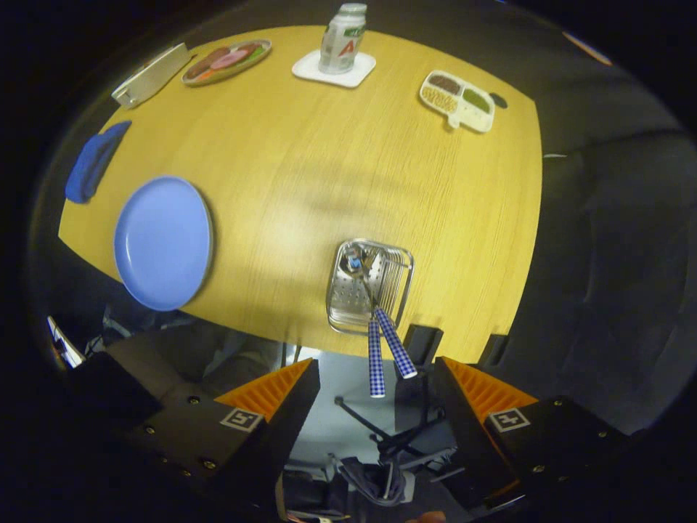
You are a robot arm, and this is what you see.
the surface at (469,259) z distance from camera (centimetres) ... 33
the surface at (342,249) depth estimate (centimetres) ... 29
spatial distance the divided snack tray at (457,100) to the wooden table at (347,166) (centimetres) ... 28
the surface at (469,259)–the surface at (226,282) distance (centimetres) ... 37
